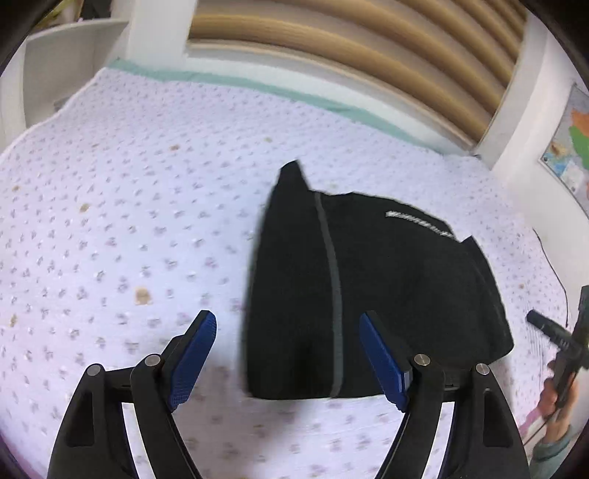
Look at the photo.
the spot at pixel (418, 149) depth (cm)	76.3
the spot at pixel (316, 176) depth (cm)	45.1
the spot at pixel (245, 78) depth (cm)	66.8
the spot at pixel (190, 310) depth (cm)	21.8
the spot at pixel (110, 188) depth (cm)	27.0
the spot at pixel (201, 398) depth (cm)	17.7
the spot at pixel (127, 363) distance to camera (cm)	15.7
